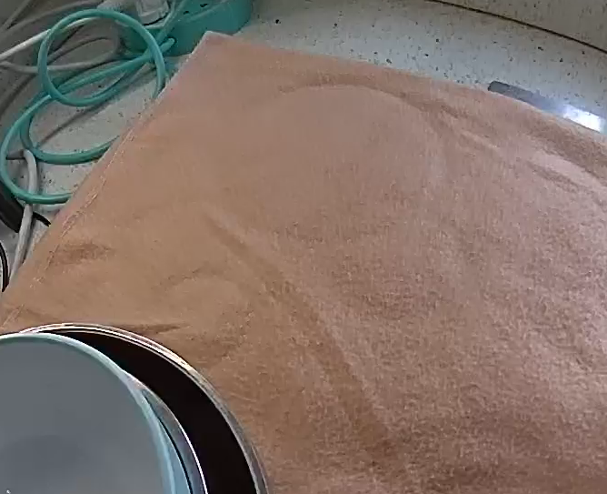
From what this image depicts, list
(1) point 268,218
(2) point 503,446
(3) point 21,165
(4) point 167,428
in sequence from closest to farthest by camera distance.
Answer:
1. (4) point 167,428
2. (2) point 503,446
3. (1) point 268,218
4. (3) point 21,165

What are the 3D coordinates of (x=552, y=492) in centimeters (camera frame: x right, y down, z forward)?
(9.9, 8.3, 18.3)

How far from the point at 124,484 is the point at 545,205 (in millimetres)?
227

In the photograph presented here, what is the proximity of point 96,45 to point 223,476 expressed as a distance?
451mm

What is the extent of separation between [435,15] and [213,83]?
0.21 metres

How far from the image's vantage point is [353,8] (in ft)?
1.47

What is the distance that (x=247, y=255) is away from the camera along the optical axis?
0.26 metres

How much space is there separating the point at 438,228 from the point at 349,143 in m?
0.07

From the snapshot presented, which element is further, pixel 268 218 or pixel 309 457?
pixel 268 218

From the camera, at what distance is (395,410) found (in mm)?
206

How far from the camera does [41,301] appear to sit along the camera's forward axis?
25.6cm

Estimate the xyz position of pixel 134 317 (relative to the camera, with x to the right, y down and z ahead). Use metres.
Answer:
(-0.076, 0.031, 0.245)

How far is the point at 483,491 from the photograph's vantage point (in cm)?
18.7

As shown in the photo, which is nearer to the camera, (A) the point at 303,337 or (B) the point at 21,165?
(A) the point at 303,337

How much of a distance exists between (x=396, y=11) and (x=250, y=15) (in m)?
0.12

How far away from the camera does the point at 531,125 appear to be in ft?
0.96

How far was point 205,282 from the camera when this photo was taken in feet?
0.82

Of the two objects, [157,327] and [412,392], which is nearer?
[412,392]

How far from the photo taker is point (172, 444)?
118 millimetres

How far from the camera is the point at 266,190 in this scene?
0.922ft

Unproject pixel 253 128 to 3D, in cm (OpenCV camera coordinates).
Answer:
(-2.5, -6.6, 31.1)

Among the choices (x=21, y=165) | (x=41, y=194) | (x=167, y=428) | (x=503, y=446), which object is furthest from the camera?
(x=21, y=165)
